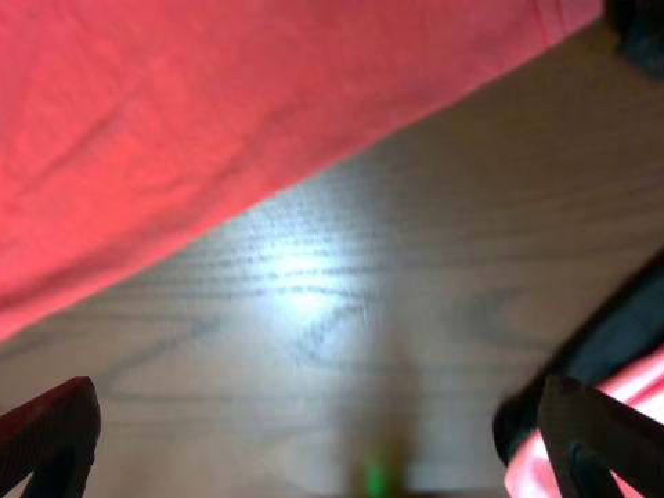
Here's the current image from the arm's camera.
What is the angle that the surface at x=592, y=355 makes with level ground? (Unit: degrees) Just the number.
23
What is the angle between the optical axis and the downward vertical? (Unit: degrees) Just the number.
29
